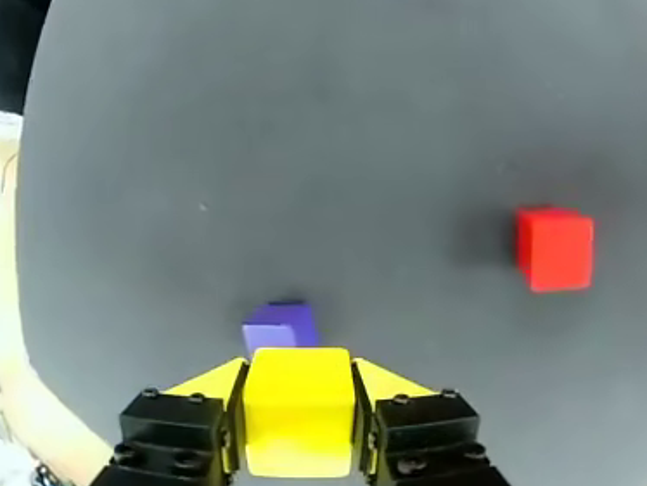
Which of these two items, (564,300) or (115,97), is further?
(115,97)

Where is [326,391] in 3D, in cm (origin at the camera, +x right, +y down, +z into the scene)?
(0.1, 4.2, 9.6)

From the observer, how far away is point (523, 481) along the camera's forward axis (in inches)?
7.28

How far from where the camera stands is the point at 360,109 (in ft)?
0.576

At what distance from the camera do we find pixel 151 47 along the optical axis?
0.205 metres

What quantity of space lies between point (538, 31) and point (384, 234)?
0.447 feet

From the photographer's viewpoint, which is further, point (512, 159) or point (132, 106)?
point (132, 106)

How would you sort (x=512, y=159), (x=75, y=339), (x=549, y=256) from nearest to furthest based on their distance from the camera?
(x=549, y=256)
(x=512, y=159)
(x=75, y=339)

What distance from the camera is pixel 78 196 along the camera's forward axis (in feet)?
0.832

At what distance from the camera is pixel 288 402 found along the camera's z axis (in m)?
0.092

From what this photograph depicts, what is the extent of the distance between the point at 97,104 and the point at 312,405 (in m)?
0.268

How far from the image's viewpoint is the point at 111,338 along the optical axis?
0.272 m

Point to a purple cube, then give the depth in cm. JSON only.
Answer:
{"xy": [281, 327], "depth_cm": 17.8}

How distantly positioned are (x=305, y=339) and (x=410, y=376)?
0.065 metres

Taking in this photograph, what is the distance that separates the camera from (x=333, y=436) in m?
0.094

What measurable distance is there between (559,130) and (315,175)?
13.0 cm

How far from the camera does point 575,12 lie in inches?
5.02

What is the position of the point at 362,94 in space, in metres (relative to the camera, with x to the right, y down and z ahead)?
(0.021, -0.075, 0.173)
